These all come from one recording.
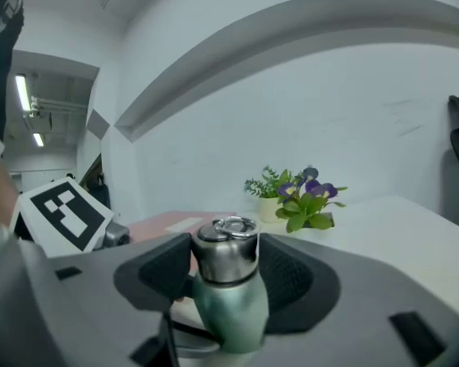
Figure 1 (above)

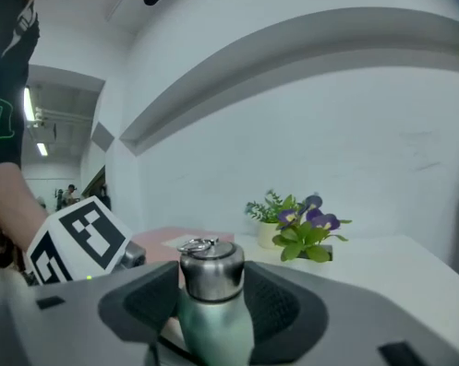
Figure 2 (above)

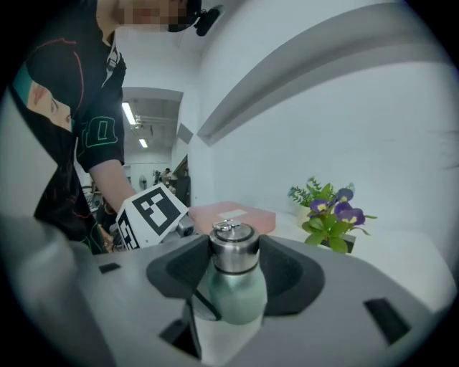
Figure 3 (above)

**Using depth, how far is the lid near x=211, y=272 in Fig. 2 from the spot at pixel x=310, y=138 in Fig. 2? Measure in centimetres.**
50.7 centimetres

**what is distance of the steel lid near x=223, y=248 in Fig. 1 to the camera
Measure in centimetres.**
9.9 centimetres

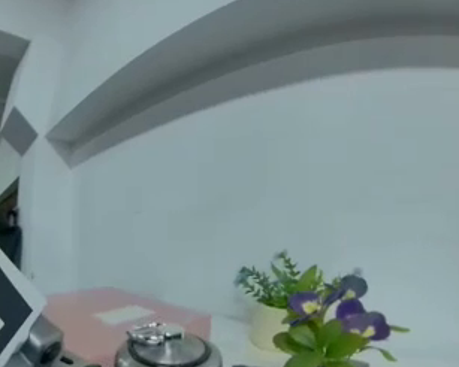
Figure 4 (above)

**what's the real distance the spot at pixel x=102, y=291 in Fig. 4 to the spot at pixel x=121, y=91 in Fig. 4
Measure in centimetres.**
70.4 centimetres

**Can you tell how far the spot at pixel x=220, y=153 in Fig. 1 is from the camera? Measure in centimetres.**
59.9 centimetres

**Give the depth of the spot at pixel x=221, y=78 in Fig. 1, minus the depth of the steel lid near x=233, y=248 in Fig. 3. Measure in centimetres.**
43.2 centimetres

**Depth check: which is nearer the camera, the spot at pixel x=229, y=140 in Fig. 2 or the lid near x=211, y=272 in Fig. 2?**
The lid near x=211, y=272 in Fig. 2

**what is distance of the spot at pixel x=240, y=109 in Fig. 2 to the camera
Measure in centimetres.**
57.5 centimetres

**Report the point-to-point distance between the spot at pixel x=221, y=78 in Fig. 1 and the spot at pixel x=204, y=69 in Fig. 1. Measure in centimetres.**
12.3 centimetres

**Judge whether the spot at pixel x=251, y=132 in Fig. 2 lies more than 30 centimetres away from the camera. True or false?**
True

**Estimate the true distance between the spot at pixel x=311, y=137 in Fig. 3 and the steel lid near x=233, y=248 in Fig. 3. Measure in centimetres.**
49.9 centimetres

